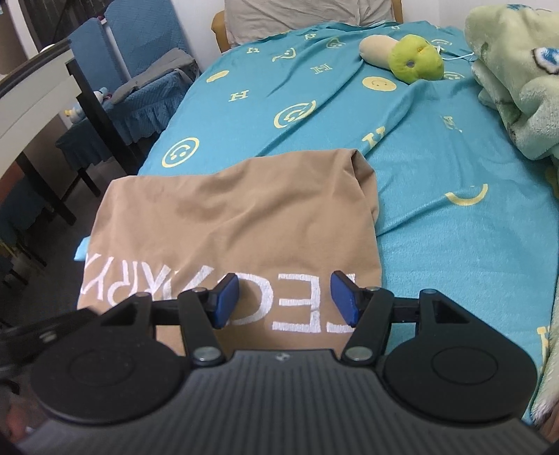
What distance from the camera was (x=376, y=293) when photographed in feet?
0.30

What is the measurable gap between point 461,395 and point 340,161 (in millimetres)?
178

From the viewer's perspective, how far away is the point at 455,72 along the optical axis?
1.403 feet

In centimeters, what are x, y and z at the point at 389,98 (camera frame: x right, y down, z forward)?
(17.7, -20.1, 38.2)

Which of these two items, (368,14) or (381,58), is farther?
(368,14)

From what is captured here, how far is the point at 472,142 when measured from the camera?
0.30 meters

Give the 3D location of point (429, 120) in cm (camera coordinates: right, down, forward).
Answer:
(22.1, -14.8, 33.3)

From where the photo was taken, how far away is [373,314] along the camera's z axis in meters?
0.08

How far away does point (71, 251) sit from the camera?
1.02 m

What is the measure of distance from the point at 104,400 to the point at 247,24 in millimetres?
1130

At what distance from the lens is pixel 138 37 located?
3.096 ft

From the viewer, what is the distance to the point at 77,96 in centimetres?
56.2

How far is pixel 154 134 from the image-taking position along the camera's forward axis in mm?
1045

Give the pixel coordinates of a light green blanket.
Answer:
(517,84)

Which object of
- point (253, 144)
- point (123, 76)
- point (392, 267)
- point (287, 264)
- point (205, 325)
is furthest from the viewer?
point (123, 76)

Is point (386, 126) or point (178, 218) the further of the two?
point (386, 126)

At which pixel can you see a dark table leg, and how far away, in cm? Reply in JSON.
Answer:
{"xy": [101, 116], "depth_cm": 66.4}

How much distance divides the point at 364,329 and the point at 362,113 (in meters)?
0.36

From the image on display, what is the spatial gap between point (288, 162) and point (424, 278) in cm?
14.8
